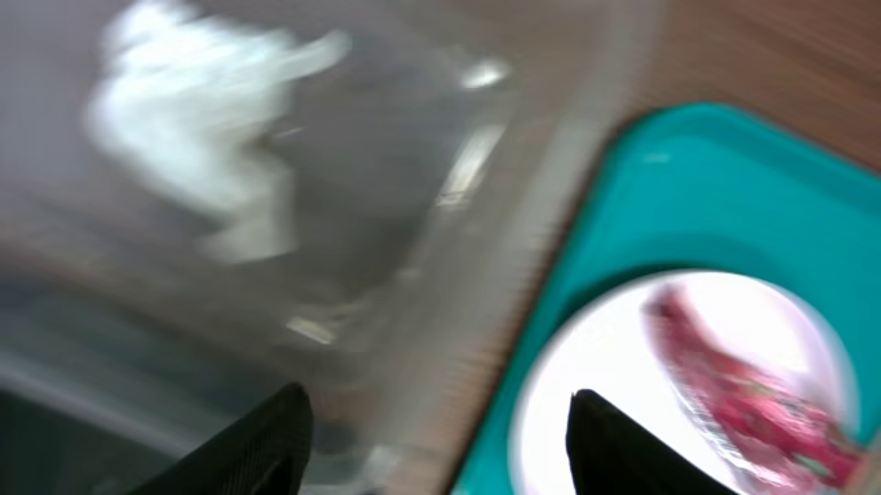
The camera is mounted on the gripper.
| the white plate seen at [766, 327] ahead of fingertips along the gripper's pointing direction | 5.1 inches. |
| L/R offset from the fingertips to the white plate | Right 7.0 inches. |
